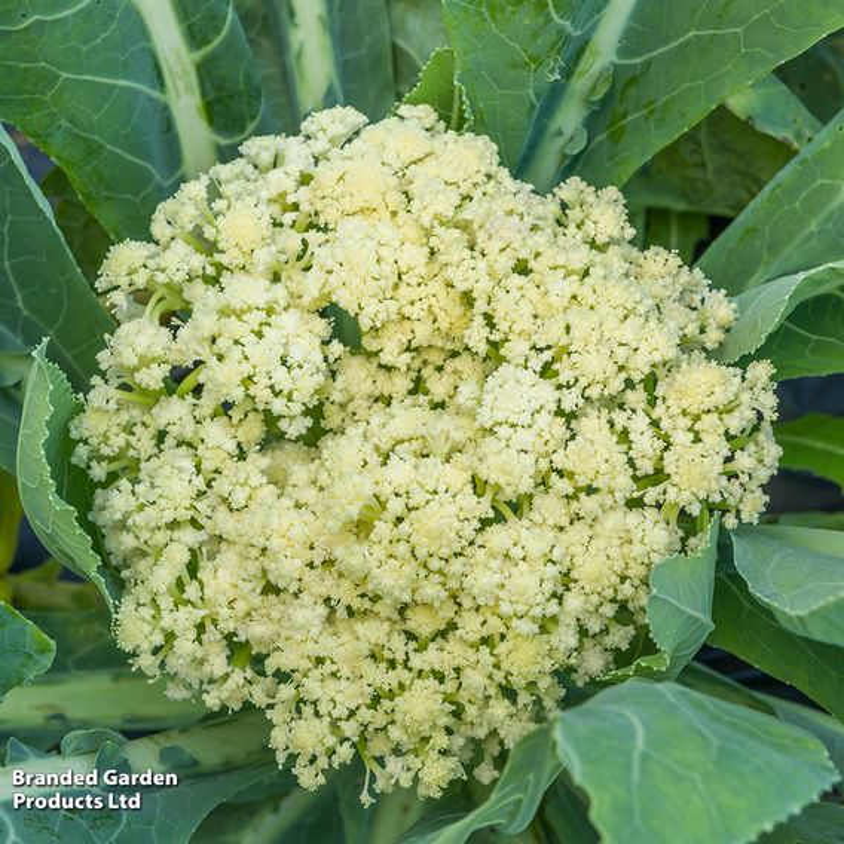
Give me the range from the camera to the cauliflower @ (406, 440). [cm] No need to be exact.
=> 51 cm
The cauliflower @ (406, 440) — how wide is it in reality? [cm] No need to be exact.
=> 19 cm
